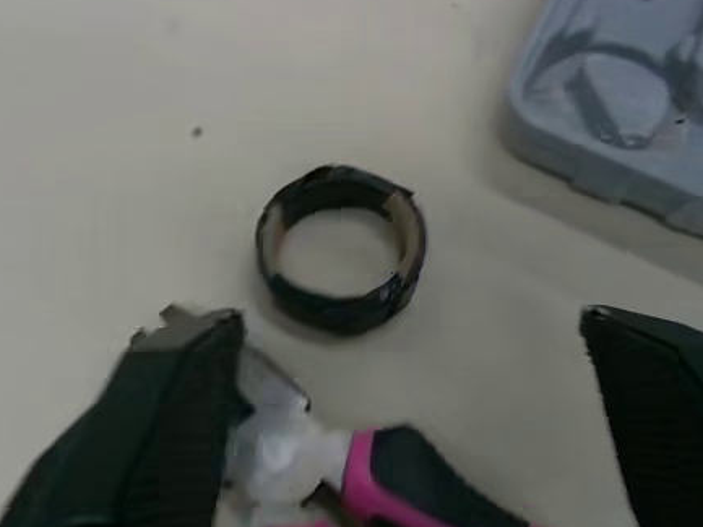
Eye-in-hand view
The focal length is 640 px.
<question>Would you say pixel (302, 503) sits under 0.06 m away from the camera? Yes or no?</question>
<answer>No.</answer>
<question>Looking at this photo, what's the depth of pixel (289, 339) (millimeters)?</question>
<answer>I'd estimate 154 mm.</answer>
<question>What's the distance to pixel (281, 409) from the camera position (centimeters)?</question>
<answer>That's 13.5 cm.</answer>
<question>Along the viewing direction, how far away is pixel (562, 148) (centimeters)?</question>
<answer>Depth: 16.7 cm.</answer>
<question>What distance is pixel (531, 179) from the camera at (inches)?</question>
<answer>Roughly 6.8 in.</answer>
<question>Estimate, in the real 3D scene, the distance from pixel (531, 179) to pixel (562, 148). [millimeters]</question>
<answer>The distance is about 11 mm.</answer>
